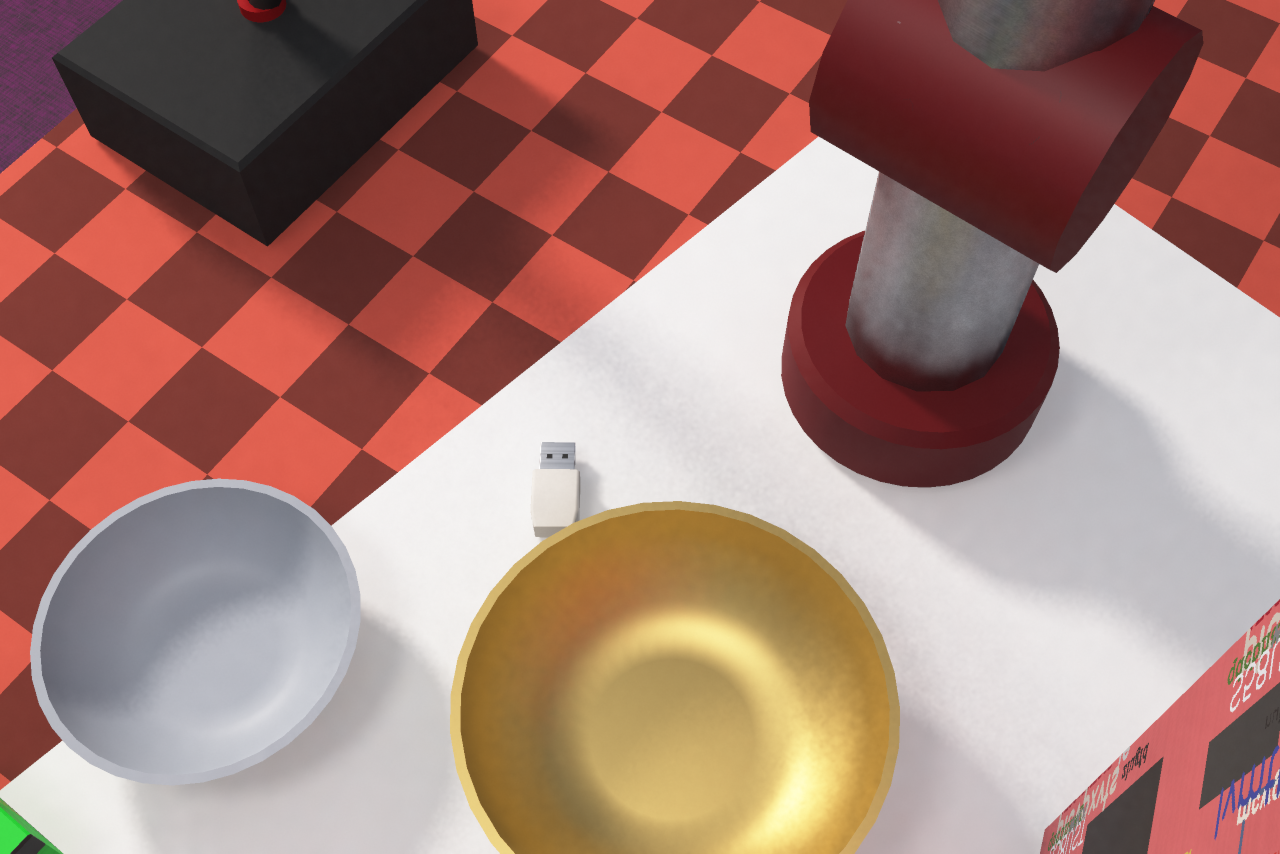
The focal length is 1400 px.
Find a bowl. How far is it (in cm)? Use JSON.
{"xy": [195, 632], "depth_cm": 45.0}
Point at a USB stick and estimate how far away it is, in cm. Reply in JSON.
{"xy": [555, 489], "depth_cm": 46.9}
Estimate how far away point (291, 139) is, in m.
0.509
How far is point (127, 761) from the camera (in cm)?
41.3
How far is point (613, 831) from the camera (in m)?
0.419
